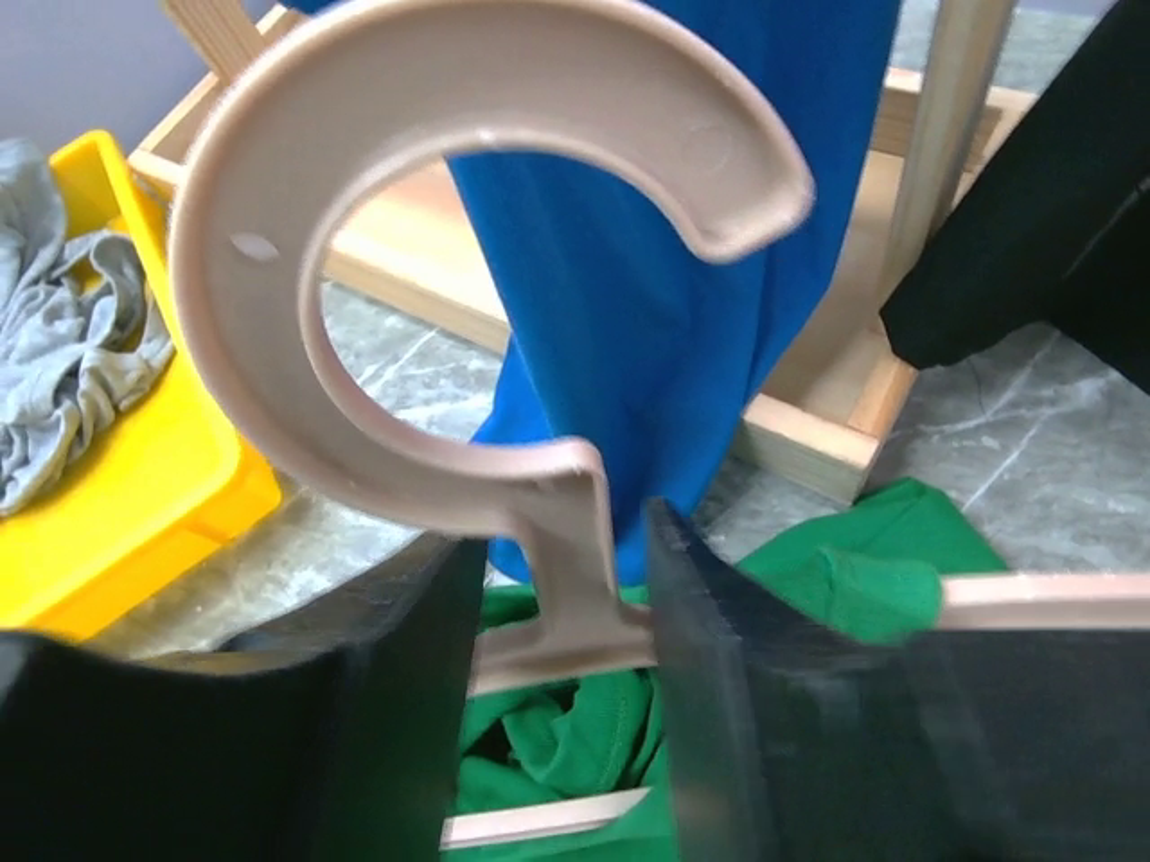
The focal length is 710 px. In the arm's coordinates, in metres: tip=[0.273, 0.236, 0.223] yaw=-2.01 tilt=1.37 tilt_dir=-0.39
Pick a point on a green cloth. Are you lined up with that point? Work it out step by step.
Green cloth: pixel (548, 758)
Going straight down, the gripper lands at: (563, 514)
Error right in the image ≈ -0.050 m
Error up in the image ≈ -0.039 m
Image right, in the arm's axes = (cos(yaw), sin(yaw)) = (cos(-2.01), sin(-2.01)) = (-0.425, -0.905)
Image up, in the arm's axes = (-sin(yaw), cos(yaw)) = (0.905, -0.425)
Move = error right × image right + error up × image up = -0.050 × (-0.425, -0.905) + (-0.039) × (0.905, -0.425) = (-0.014, 0.062) m
New position = tip + move = (0.273, 0.236) + (-0.014, 0.062) = (0.259, 0.298) m
Distance to move = √((-0.014)² + 0.062²) = 0.064 m
Lined up (within 0.02 m)? 0.064 ≥ 0.02, so no
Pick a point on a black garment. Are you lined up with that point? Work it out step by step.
Black garment: pixel (1044, 241)
Going straight down, the gripper lands at: (563, 514)
Error right in the image ≈ 0.153 m
Error up in the image ≈ 0.130 m
Image right, in the arm's axes = (cos(yaw), sin(yaw)) = (cos(-2.01), sin(-2.01)) = (-0.425, -0.905)
Image up, in the arm's axes = (-sin(yaw), cos(yaw)) = (0.905, -0.425)
Move = error right × image right + error up × image up = 0.153 × (-0.425, -0.905) + 0.130 × (0.905, -0.425) = (0.053, -0.194) m
New position = tip + move = (0.273, 0.236) + (0.053, -0.194) = (0.326, 0.042) m
Distance to move = √(0.053² + (-0.194)²) = 0.201 m
Lined up (within 0.02 m)? 0.201 ≥ 0.02, so no
